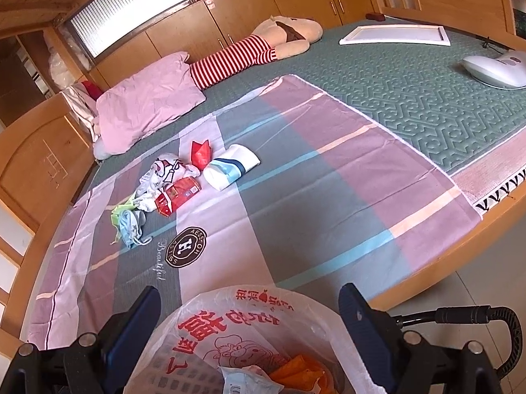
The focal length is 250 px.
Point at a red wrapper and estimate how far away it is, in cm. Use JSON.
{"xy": [186, 187], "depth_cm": 47.9}
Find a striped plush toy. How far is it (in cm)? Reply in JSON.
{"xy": [280, 37], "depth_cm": 92.7}
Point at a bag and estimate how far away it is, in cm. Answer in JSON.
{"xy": [245, 326], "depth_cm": 25.0}
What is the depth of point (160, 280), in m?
0.371
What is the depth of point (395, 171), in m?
0.318
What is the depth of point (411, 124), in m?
0.366
